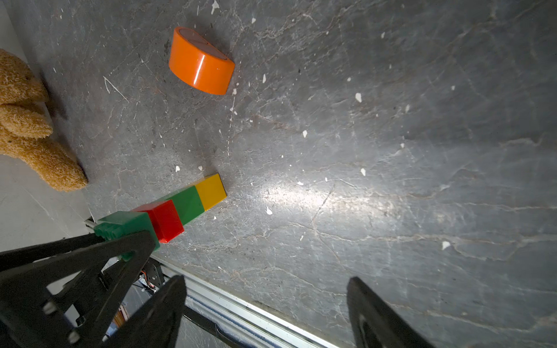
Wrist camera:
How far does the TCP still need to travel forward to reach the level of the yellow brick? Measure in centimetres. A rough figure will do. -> 14
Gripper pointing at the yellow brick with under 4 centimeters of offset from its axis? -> No
